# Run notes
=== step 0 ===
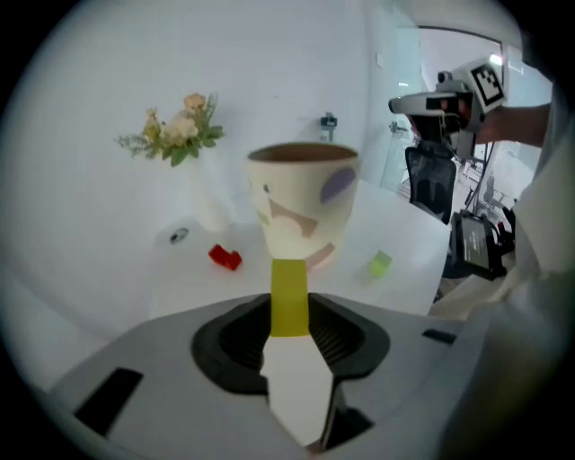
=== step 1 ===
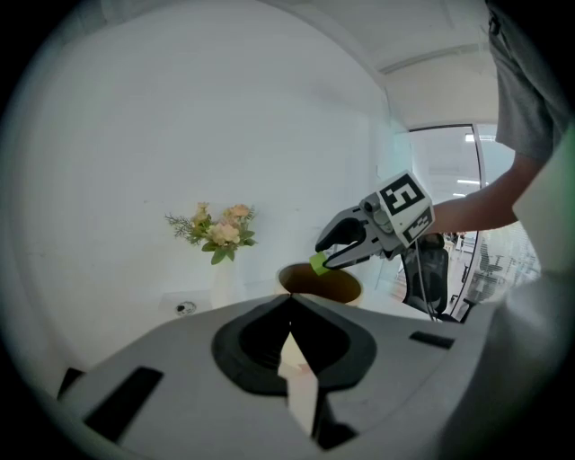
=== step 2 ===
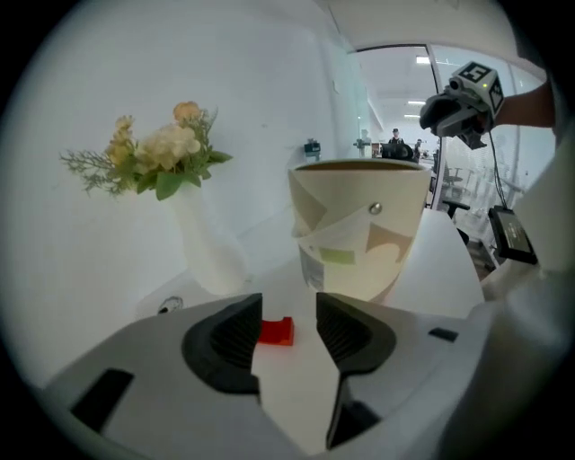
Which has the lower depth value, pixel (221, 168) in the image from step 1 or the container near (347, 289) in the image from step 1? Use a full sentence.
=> From the camera's viewpoint, the closer of pixel (221, 168) in the image from step 1 and the container near (347, 289) in the image from step 1 is the container near (347, 289) in the image from step 1.
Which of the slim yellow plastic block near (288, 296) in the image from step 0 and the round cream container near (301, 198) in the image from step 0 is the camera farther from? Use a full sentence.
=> Looking at the slim yellow plastic block near (288, 296) in the image from step 0 and the round cream container near (301, 198) in the image from step 0, the one further back is the round cream container.
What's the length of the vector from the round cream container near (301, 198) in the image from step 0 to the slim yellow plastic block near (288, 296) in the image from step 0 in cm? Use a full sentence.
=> distance from the round cream container near (301, 198) in the image from step 0 to the slim yellow plastic block near (288, 296) in the image from step 0 is roughly 10.3 centimeters
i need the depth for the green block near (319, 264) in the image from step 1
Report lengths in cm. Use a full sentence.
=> The green block near (319, 264) in the image from step 1 lies at roughly 23.4 centimeters from the camera.
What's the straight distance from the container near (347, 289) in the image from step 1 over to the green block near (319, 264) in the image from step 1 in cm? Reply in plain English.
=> Straight-line distance, the container near (347, 289) in the image from step 1 to the green block near (319, 264) in the image from step 1: 12.2 centimeters.
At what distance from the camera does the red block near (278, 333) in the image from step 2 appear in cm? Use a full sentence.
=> The red block near (278, 333) in the image from step 2 appears at a camera distance of 14.2 centimeters.
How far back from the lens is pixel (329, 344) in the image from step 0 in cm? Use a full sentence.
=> The range from the camera to pixel (329, 344) in the image from step 0 is 6.9 centimeters.
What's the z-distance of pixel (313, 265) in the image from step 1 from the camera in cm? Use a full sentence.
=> From where the picture was taken, pixel (313, 265) in the image from step 1 is about 24.0 centimeters away.
